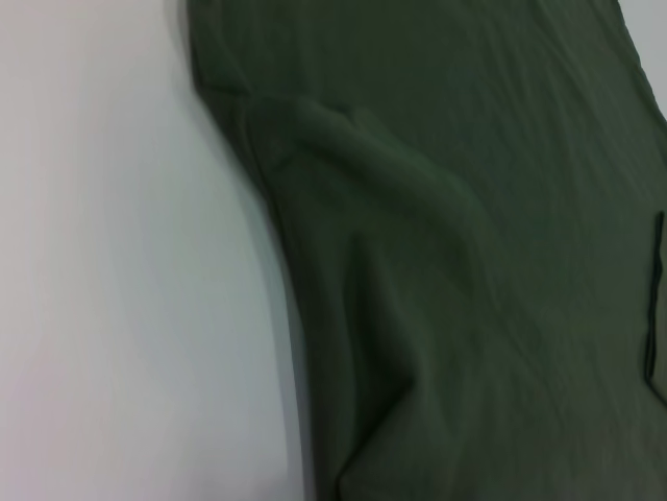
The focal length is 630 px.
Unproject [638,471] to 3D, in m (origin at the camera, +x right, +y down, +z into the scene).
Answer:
(0.161, 0.112, 0.330)

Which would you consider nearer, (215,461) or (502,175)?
(215,461)

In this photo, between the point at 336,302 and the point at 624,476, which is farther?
the point at 624,476

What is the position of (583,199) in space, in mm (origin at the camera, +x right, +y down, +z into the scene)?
(166, -35, 414)

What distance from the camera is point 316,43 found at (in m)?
0.292

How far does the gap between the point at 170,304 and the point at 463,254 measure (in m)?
0.155

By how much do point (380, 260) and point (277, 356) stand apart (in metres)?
0.065

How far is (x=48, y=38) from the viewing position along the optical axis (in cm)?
20.5

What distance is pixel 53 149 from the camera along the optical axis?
190 mm

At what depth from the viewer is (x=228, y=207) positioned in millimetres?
224

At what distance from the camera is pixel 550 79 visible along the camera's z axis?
1.513 feet

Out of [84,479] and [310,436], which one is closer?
[84,479]

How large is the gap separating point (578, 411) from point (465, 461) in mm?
99

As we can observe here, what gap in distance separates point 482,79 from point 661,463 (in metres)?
0.241

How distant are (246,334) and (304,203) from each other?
0.060 meters

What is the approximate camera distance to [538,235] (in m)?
0.357

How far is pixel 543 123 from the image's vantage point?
1.386 feet

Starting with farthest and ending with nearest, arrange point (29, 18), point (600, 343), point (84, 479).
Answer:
point (600, 343) > point (29, 18) > point (84, 479)

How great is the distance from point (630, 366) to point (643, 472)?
60 millimetres

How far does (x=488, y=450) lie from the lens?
0.257 m

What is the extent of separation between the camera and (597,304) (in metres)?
0.370

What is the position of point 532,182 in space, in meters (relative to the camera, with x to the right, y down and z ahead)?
(0.122, -0.042, 0.379)

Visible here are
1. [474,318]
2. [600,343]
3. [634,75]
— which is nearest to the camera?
[474,318]
